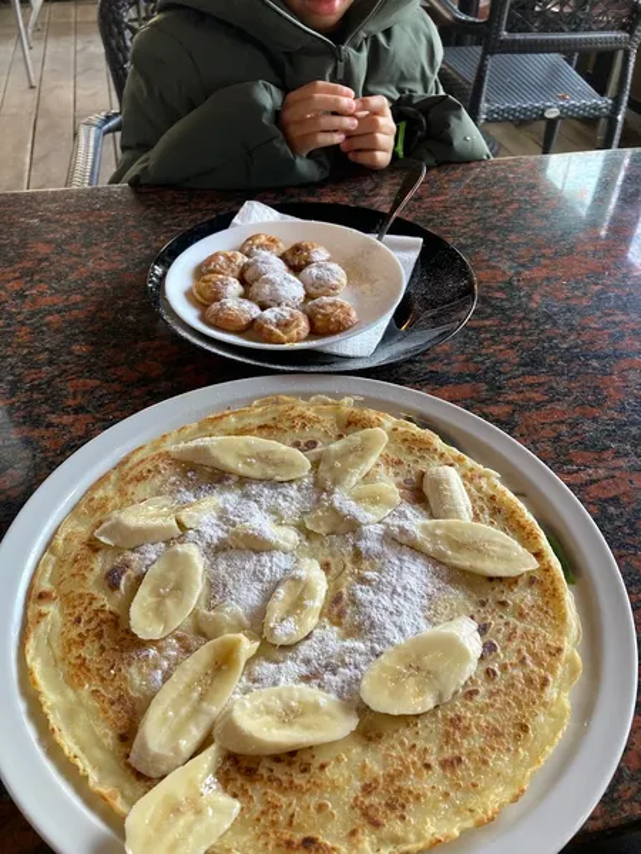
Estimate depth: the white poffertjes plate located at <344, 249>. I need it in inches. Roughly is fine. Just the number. 33
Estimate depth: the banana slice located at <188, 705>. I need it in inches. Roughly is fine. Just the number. 22
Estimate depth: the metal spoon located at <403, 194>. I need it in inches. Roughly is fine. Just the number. 34
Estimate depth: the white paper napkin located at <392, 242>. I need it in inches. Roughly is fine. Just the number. 33
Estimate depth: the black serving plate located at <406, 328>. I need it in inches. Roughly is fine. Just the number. 30
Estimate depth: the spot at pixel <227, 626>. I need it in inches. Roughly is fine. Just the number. 23
